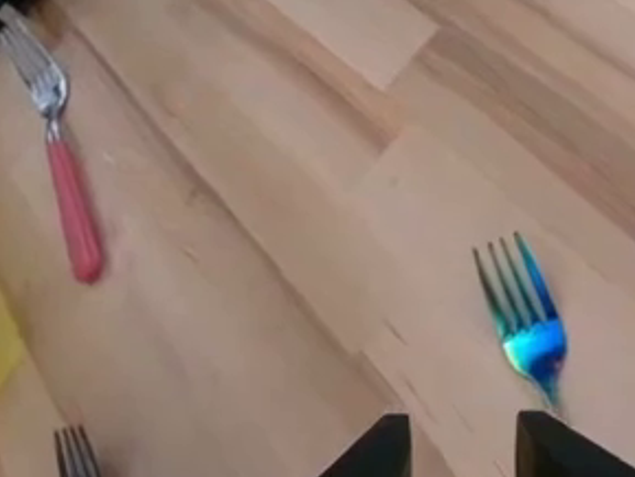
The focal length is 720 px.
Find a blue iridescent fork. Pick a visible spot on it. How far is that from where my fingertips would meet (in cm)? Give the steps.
Where the fingertips would meet: pixel (473, 438), depth: about 10.9 cm
Blue iridescent fork: pixel (528, 322), depth: about 27.2 cm
Ahead = object depth - fingertip depth = 27.2 - 10.9 = 16.3 cm
Right of the fingertips: about 3.7 cm
Down from the fingertips: about -1.6 cm
Distance = sqrt(ahead^2 + right^2 + down^2) = sqrt(16.3^2 + 3.7^2 + (-1.6)^2) = 16.8 cm
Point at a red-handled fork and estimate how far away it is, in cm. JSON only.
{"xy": [45, 78], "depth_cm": 45.5}
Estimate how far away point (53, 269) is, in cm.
40.6
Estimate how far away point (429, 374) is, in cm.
28.8
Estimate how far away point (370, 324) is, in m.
0.307
